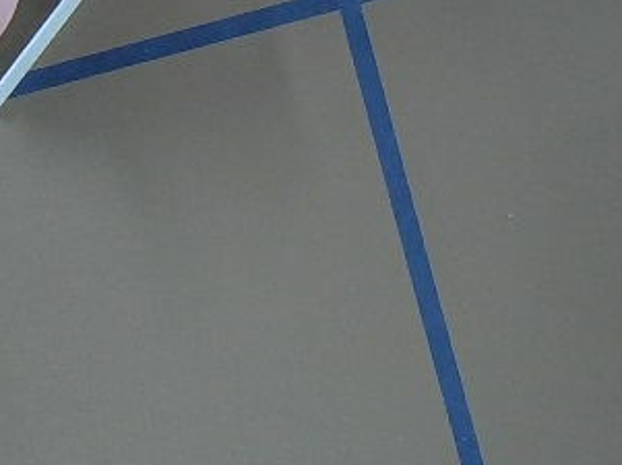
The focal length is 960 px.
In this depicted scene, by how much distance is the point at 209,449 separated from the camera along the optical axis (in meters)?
0.446

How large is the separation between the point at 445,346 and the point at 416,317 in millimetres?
18

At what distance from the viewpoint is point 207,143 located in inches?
17.43

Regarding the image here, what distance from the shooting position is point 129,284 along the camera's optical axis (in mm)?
449

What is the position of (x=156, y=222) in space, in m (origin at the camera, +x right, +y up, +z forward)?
(-0.070, 0.005, 0.446)

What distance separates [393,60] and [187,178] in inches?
4.25

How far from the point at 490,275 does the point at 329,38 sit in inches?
5.12

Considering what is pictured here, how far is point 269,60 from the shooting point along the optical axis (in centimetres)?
43.8

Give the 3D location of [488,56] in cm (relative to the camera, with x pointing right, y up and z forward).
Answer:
(8.0, 7.9, 42.6)

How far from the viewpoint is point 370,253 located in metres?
0.435

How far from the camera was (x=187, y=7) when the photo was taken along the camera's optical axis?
44.2 cm

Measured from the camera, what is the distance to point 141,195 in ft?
1.466

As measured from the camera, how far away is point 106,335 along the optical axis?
0.450 metres

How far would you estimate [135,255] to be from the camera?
448mm

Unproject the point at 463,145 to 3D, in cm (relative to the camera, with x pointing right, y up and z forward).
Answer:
(6.9, 3.9, 42.8)

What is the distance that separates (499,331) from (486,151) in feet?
0.266

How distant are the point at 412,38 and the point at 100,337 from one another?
196 millimetres

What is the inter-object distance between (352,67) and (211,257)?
10.7 centimetres
